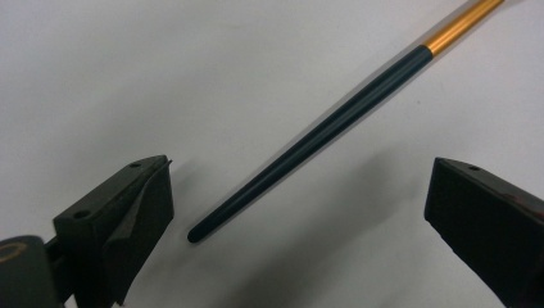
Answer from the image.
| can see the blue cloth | no |
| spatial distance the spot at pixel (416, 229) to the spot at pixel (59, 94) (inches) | 5.6 |
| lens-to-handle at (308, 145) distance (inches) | 4.0 |
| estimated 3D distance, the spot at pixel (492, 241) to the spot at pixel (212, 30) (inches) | 4.2 |
